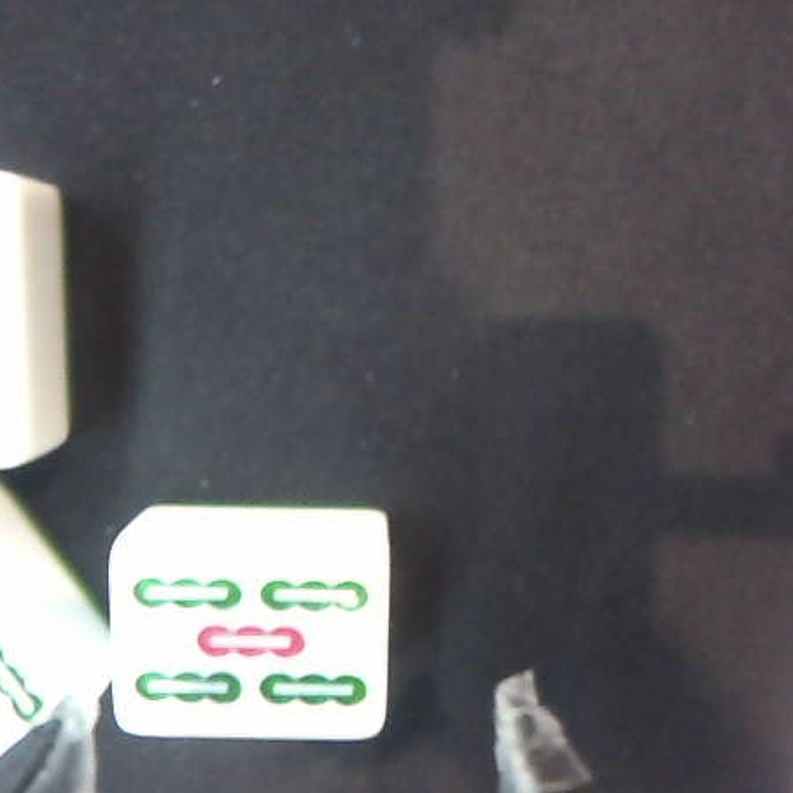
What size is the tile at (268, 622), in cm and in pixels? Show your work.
True span ≈ 4.6 cm
Edge pixels: (111, 620), (388, 625)
Span in pixels = sqrt((388 - 111)^2 + (625 - 620)^2) = 277 px
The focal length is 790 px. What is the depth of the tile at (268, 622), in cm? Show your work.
Depth = focal length * true span / span in pixels = 790 * 4.6 / 277 = 13.1 cm
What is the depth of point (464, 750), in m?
0.16
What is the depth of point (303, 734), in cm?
13.5
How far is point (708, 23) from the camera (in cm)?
13.3
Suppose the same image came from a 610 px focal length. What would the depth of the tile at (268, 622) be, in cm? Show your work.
Depth = focal length * true span / span in pixels = 610 * 4.6 / 277 = 10.1 cm
